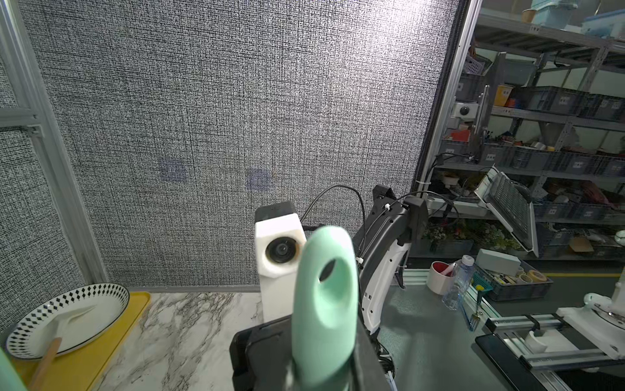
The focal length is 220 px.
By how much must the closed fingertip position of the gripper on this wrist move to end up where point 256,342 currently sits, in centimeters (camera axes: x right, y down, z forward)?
(-2.2, -0.5, -2.1)

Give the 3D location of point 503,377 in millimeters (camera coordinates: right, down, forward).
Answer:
(460, 418, 545)

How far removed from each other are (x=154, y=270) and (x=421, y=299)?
0.886m

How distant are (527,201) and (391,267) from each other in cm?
59.4

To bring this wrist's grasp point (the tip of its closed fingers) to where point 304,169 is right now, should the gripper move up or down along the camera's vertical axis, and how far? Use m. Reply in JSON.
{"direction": "up", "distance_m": 0.133}

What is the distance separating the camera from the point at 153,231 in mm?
658

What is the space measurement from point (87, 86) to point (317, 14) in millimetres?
564

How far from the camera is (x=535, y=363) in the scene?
1.832 feet

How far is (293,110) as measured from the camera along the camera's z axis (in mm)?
589

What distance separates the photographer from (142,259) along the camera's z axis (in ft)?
2.248

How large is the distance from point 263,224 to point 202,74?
1.818 ft

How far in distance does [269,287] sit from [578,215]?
123.02 inches

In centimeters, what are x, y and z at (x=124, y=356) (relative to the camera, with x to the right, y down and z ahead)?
(-44.2, 33.2, 49.2)

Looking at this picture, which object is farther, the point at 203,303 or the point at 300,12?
the point at 203,303

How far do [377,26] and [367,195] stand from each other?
0.424 meters

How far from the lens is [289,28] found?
52.3 centimetres

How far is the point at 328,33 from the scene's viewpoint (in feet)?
1.756

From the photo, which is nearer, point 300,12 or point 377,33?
point 300,12

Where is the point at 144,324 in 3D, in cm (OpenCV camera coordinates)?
(-45.2, 30.1, 56.2)

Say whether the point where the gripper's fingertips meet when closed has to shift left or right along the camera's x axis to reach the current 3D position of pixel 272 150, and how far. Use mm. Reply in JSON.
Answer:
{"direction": "left", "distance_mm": 132}

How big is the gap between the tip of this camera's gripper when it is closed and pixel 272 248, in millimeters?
56

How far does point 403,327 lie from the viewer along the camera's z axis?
641 millimetres

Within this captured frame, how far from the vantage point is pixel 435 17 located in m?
0.549

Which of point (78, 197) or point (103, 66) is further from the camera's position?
point (78, 197)

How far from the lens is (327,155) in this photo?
646 mm
